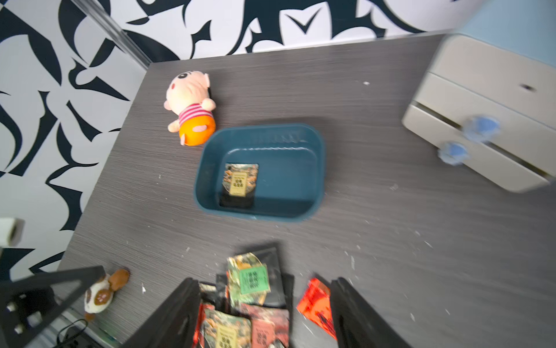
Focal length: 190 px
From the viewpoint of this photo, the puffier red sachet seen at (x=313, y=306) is 302 millimeters away.
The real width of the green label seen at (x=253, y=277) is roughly 49 millimeters.
